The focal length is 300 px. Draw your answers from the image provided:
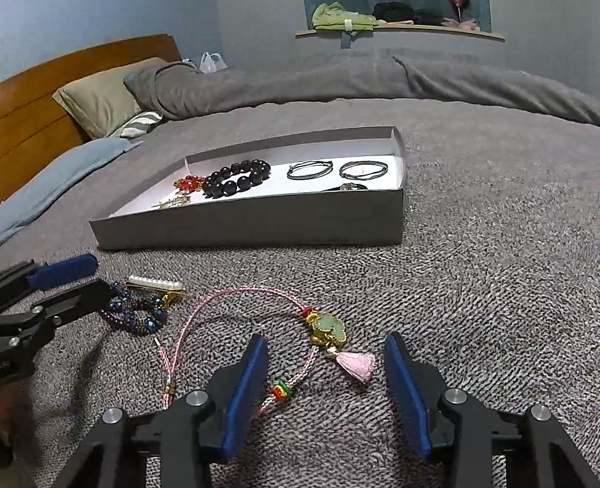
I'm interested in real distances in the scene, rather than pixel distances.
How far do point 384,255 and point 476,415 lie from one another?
0.113m

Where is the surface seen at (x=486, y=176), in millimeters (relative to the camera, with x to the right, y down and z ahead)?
(174, -68, 235)

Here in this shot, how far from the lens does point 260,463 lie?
0.096m

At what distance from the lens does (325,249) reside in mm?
180

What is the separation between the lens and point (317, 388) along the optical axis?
0.113 meters

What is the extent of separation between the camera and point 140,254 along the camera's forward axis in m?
0.228

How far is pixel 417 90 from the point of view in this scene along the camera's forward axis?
2.141 feet

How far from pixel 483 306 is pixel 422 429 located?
0.270 feet

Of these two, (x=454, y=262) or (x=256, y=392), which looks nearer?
(x=256, y=392)

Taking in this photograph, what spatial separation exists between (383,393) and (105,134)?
1311 millimetres

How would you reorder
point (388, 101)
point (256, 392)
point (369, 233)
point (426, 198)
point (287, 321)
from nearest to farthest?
point (256, 392)
point (287, 321)
point (369, 233)
point (426, 198)
point (388, 101)

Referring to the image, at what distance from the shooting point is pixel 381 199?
16.1 centimetres

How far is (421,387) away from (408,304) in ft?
0.194

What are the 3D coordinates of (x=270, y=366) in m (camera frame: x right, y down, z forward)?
(-0.014, 0.053, 0.121)

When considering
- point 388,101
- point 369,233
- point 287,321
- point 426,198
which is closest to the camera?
point 287,321

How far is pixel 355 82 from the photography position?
721 mm

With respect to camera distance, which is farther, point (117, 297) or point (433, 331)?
point (117, 297)

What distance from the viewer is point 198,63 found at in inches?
72.11

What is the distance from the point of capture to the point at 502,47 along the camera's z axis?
148.0 centimetres

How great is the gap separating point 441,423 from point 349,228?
12.8 cm

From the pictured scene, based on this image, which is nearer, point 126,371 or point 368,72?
point 126,371

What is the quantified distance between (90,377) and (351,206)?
0.632 feet

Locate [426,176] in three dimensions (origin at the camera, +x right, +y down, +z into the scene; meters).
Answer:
(0.116, -0.065, 0.253)
